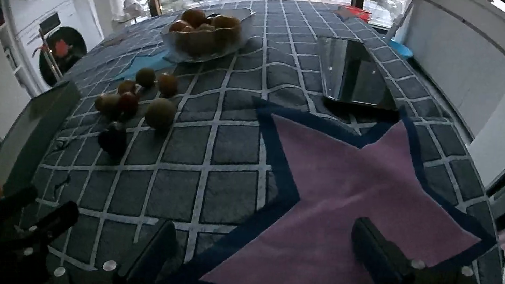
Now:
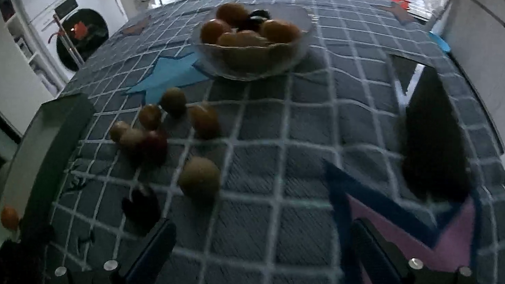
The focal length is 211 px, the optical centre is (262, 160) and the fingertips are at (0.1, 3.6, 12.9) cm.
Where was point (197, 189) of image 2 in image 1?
[157, 117]
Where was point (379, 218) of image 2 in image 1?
[300, 127]
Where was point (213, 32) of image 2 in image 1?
[178, 29]
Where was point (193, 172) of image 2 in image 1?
[154, 105]
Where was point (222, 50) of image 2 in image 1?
[182, 36]
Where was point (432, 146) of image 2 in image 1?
[352, 86]
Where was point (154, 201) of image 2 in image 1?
[124, 136]
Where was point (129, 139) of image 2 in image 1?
[109, 101]
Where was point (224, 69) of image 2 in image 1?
[185, 56]
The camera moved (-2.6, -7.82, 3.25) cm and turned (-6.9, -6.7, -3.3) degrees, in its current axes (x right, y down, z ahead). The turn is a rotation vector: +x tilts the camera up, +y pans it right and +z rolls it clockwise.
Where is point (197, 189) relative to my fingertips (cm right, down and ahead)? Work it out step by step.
Same point in image 1: (157, 117)
Lens distortion: too large to triangulate
Depth by eye: about 12.7 cm
Right of the camera: about -4.1 cm
Down from the camera: about 1.8 cm
From the fingertips = (right, down, depth) - fingertips = (-4.1, 1.8, 12.7) - (0.1, 3.6, 12.9) = (-4.2, -1.8, -0.2) cm
Between the fingers? no
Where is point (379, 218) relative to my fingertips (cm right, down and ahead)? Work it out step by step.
Same point in image 1: (300, 127)
Lens distortion: too large to triangulate
Depth by eye: about 11.6 cm
Right of the camera: about 7.5 cm
Down from the camera: about 3.7 cm
From the fingertips = (right, down, depth) - fingertips = (7.5, 3.7, 11.6) - (0.1, 3.6, 12.9) = (7.4, 0.1, -1.3) cm
Between the fingers? no
